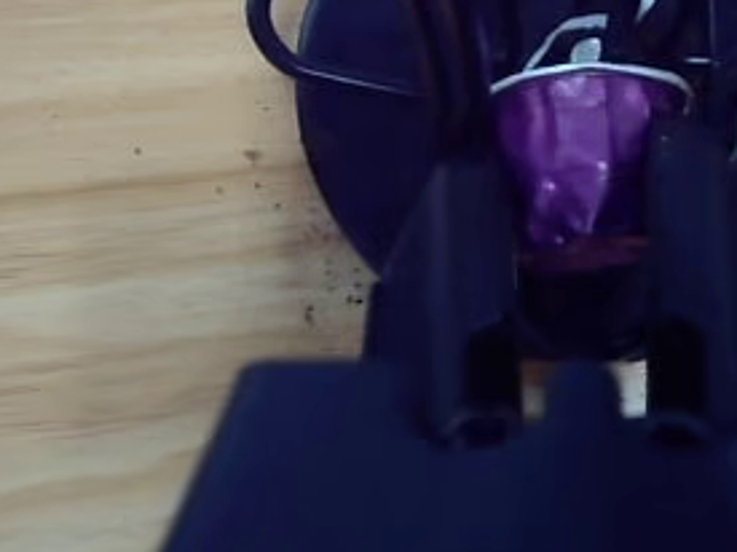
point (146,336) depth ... 0.160 m.
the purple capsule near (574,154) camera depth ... 0.108 m.
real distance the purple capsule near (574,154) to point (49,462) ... 0.108 m.
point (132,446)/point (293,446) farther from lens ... Point (132,446).
